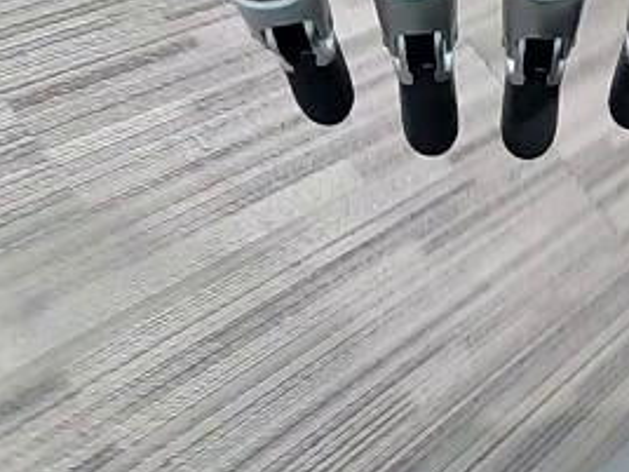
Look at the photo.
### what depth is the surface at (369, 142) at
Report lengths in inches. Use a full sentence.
The depth of the surface at (369, 142) is 26.5 inches.

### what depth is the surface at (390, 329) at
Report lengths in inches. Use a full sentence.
The depth of the surface at (390, 329) is 24.3 inches.

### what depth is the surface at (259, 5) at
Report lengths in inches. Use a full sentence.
The depth of the surface at (259, 5) is 5.4 inches.

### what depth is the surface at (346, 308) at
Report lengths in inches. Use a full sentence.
The depth of the surface at (346, 308) is 24.3 inches.

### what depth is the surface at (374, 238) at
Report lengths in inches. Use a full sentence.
The depth of the surface at (374, 238) is 25.3 inches.

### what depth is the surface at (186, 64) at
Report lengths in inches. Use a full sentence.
The depth of the surface at (186, 64) is 25.9 inches.

